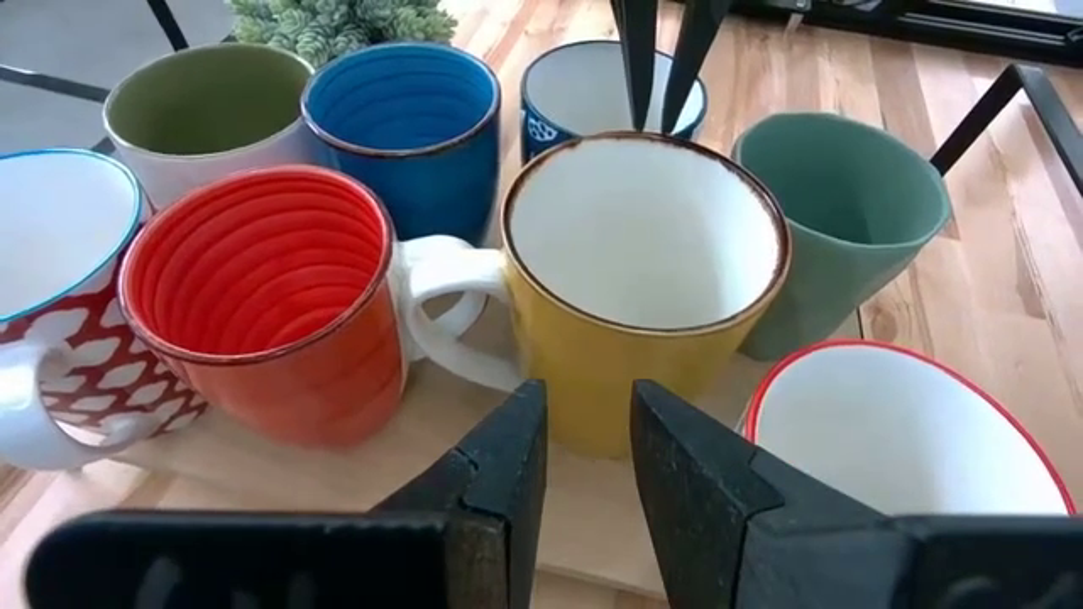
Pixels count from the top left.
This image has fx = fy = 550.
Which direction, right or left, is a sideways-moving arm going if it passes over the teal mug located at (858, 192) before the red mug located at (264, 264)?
Left.
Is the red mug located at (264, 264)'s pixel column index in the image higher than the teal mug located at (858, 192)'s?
No.
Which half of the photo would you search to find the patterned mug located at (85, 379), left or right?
Left.
